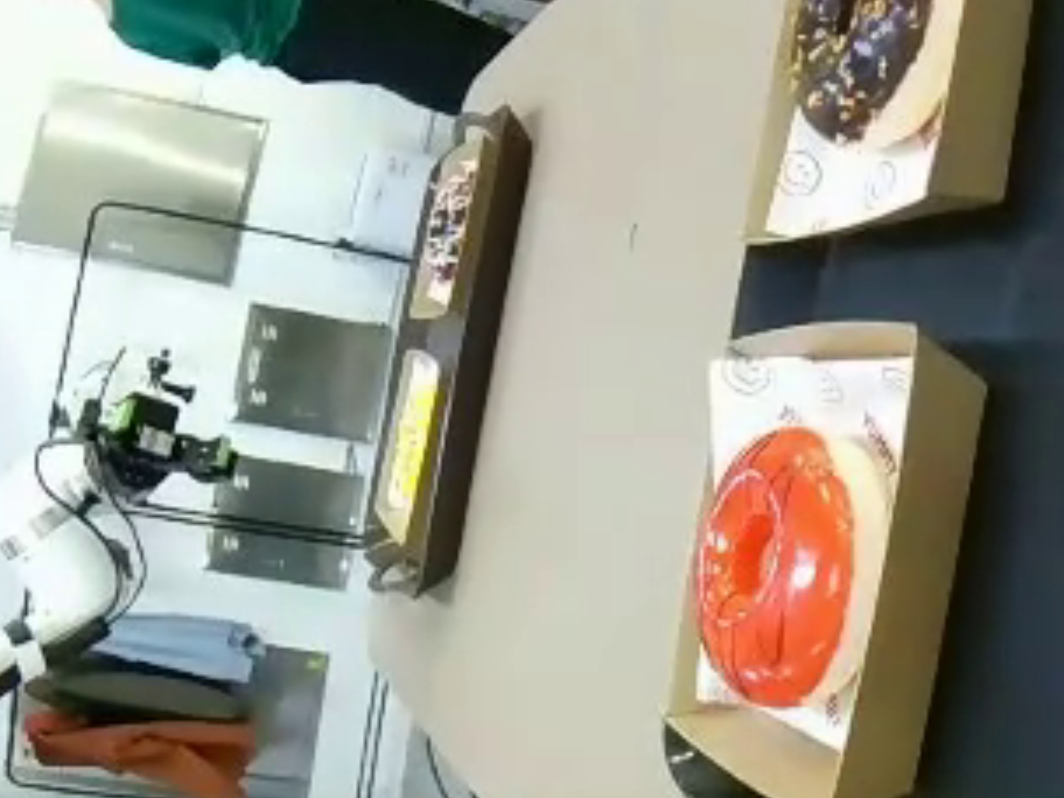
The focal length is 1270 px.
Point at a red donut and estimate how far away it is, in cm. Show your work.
Pixel: (775, 554)
Edge pixels: (761, 705), (788, 430)
Apparent size = sqrt((788 - 761)^2 + (705 - 430)^2) = 276 px
True size: about 8.7 cm
Depth = focal length * true size / apparent size = 1270 * 8.7 / 276 = 40.0 cm
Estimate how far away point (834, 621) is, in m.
0.36
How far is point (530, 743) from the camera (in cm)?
71.3
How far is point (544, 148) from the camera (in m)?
0.90
